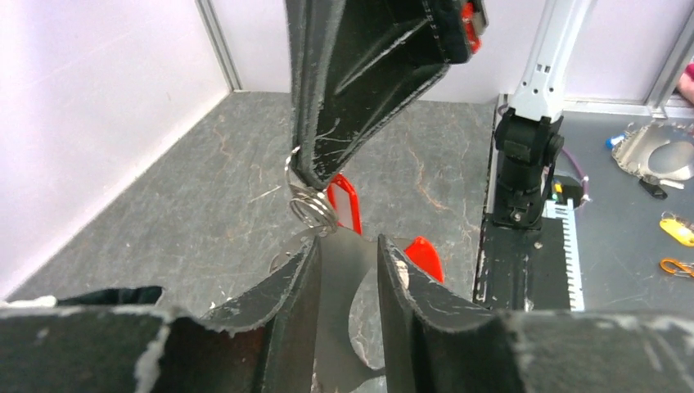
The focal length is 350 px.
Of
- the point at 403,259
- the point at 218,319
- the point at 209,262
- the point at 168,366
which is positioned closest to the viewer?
the point at 168,366

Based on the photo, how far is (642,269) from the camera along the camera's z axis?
46.4cm

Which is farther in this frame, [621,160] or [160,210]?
[160,210]

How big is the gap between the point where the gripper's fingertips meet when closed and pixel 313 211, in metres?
0.019

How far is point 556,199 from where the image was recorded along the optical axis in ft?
1.866

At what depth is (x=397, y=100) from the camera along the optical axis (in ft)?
0.502

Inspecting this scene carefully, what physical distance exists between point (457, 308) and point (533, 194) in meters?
0.549

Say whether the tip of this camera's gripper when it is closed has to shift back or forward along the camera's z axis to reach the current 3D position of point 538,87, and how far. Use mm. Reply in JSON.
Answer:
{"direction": "forward", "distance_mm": 303}

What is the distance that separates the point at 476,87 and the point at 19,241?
93.9cm

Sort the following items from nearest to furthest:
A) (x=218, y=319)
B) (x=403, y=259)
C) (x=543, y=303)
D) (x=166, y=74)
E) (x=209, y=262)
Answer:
1. (x=218, y=319)
2. (x=403, y=259)
3. (x=543, y=303)
4. (x=209, y=262)
5. (x=166, y=74)

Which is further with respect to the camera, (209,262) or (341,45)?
(209,262)

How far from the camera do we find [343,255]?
0.160m

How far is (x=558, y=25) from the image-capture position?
1.356 feet

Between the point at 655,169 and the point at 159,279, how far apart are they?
32.70 inches

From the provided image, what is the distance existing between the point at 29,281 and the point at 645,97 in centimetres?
119.9

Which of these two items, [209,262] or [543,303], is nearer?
[543,303]

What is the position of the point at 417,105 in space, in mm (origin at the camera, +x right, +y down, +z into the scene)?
(152, -215, 825)

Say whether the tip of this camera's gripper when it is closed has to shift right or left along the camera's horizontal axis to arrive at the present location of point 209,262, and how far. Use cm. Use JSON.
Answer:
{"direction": "left", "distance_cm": 22.7}

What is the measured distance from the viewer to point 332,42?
0.411ft

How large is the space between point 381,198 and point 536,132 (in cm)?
26.2

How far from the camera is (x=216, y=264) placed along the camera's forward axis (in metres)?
0.562

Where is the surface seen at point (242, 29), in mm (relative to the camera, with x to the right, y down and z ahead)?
(-284, -435, 909)

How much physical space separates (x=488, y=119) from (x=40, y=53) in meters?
0.835

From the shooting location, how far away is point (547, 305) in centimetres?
44.4

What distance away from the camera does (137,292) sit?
51.9cm

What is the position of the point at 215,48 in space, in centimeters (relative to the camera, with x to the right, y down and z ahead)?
(-37.0, -40.3, 95.2)

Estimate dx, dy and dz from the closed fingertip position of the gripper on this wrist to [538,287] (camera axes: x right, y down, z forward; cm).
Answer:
(24.6, 10.0, 31.4)
